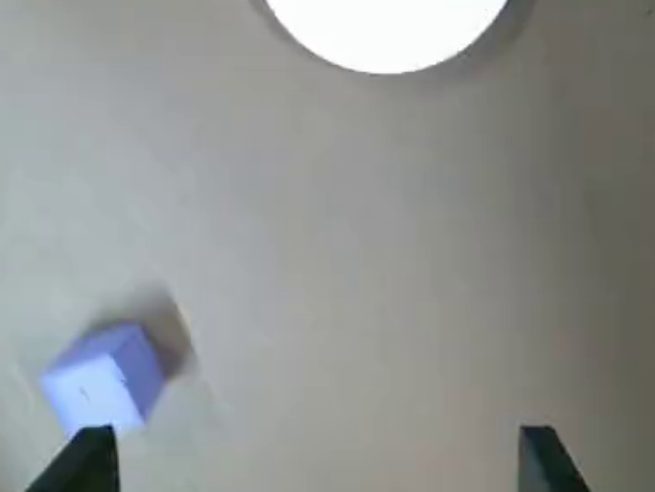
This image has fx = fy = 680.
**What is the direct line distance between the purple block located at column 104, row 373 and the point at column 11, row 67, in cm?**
approx. 23.7 cm

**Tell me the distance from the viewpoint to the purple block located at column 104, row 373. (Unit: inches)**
approx. 19.9 in

